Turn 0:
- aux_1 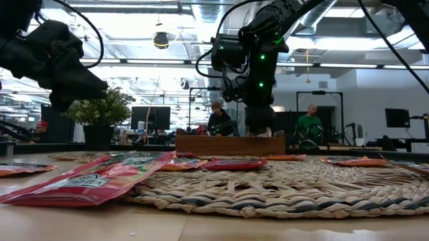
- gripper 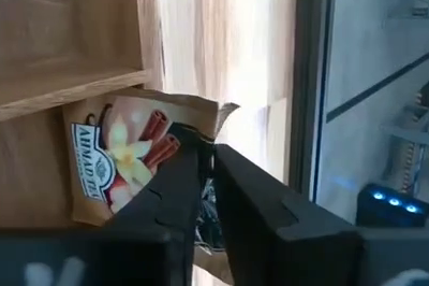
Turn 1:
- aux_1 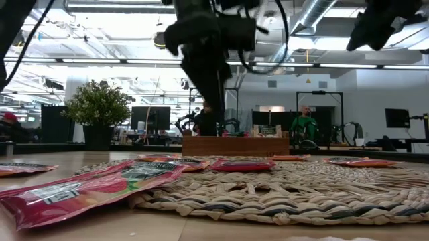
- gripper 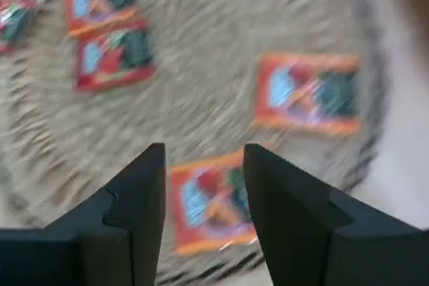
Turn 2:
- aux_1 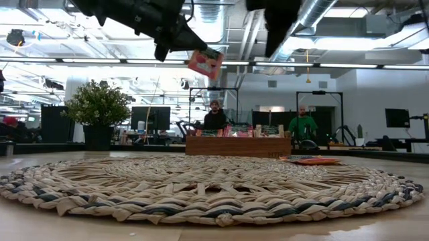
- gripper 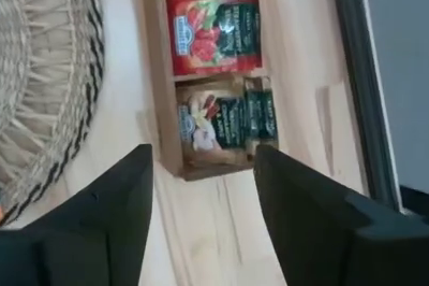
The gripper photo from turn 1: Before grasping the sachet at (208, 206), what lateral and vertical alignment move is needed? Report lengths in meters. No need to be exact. 0.02 m to the right and 0.11 m down, then it's aligned.
